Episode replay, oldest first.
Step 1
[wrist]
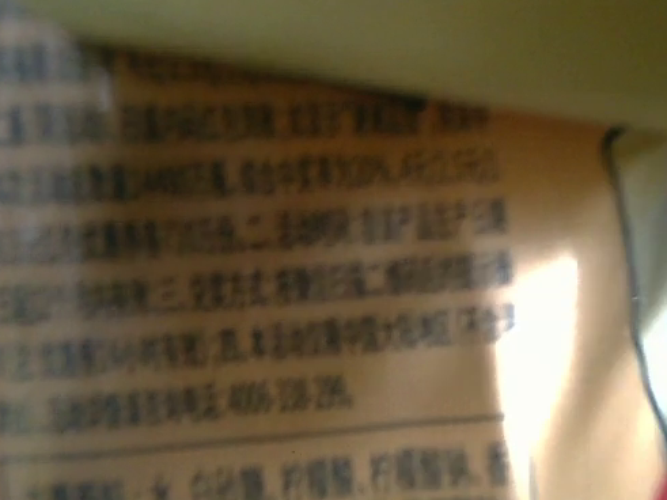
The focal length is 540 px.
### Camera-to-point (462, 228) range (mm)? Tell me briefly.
Somewhere near 57 mm.

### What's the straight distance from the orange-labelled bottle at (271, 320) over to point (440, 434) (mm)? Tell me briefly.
Roughly 22 mm.

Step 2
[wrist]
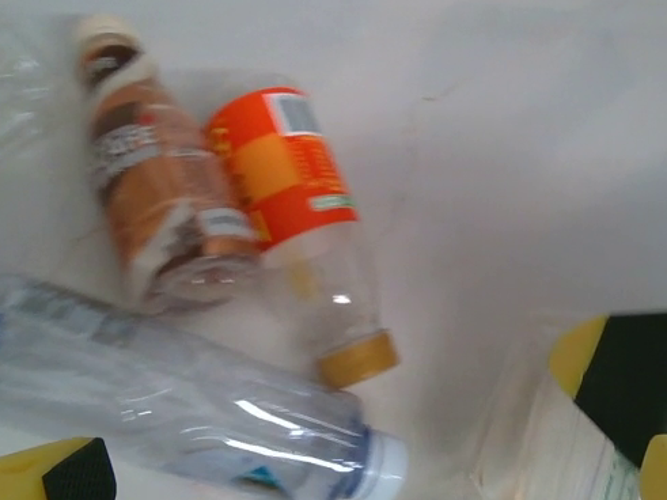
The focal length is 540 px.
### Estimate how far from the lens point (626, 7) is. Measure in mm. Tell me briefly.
It's roughly 580 mm from the lens.

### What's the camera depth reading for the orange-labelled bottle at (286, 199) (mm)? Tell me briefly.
I'd say 251 mm.

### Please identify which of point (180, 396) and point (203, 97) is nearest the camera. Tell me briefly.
Point (180, 396) is closer.

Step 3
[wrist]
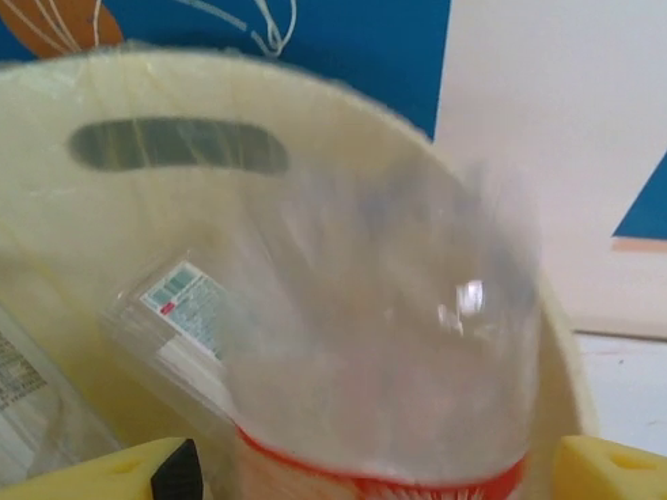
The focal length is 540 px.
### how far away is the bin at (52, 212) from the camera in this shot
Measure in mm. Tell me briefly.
I'd estimate 237 mm.

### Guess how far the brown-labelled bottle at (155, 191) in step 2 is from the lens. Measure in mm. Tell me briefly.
227 mm.

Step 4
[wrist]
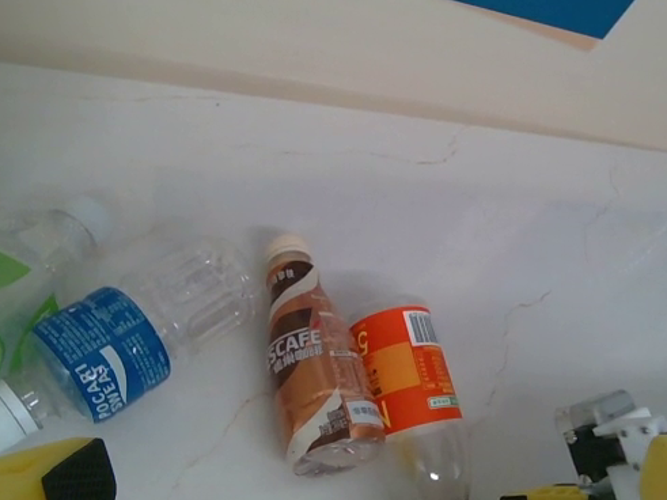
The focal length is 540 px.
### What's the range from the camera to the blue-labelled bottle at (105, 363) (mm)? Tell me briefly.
Maybe 273 mm.

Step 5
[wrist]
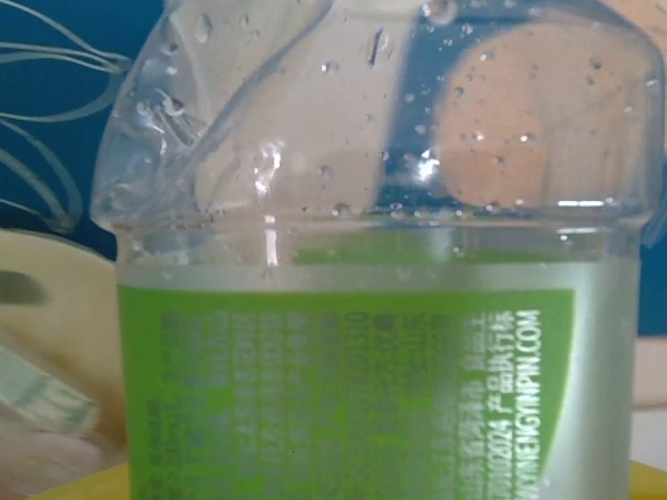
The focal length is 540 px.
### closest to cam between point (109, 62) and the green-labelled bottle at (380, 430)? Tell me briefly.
The nearer one is the green-labelled bottle at (380, 430).

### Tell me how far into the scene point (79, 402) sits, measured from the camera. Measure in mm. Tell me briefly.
315 mm from the camera.

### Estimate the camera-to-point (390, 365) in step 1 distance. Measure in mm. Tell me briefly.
It's 56 mm away.

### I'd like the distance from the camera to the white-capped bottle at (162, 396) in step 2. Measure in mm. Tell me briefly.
Roughly 203 mm from the viewpoint.

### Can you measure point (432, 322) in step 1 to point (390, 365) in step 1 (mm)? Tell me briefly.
About 6 mm.

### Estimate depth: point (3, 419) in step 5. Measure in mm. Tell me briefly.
Its depth is about 296 mm.

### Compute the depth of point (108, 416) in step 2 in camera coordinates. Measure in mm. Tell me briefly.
It's about 197 mm away.

